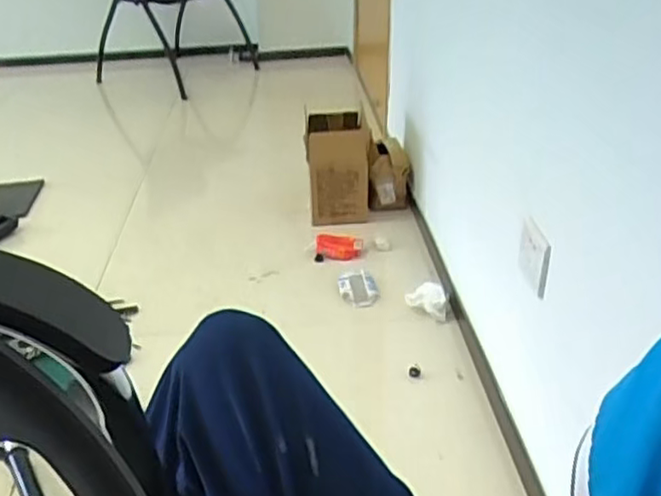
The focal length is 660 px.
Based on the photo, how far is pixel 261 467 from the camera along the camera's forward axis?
0.467 m

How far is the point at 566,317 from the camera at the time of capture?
35.90 inches

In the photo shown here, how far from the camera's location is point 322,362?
1410 millimetres

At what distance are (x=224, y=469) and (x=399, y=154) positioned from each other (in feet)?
4.318

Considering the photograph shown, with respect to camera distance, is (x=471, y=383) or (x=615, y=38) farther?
(x=471, y=383)

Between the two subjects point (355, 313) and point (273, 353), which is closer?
point (273, 353)

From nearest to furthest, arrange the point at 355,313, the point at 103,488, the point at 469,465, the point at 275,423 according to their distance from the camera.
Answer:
1. the point at 103,488
2. the point at 275,423
3. the point at 469,465
4. the point at 355,313

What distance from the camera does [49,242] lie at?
171.7cm

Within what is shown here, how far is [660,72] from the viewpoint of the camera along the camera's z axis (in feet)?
1.857

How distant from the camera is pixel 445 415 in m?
1.143

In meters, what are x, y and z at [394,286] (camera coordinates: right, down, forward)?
(0.140, 0.085, 1.462)

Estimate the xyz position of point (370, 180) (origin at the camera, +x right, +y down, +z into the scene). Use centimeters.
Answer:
(10.1, -17.1, 168.0)

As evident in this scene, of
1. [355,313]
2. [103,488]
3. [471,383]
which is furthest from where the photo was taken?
[355,313]

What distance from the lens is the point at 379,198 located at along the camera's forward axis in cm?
172.3

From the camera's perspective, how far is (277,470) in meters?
0.467

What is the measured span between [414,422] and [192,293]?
59.4 centimetres

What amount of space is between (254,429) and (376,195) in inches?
50.22

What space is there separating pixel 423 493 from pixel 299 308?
49.9 centimetres

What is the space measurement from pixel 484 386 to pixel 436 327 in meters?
0.179

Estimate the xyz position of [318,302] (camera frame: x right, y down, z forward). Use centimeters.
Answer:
(-2.7, 11.9, 142.8)

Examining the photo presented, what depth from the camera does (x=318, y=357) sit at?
1414 millimetres

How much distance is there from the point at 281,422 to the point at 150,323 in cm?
98.6

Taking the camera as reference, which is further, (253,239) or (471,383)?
(253,239)
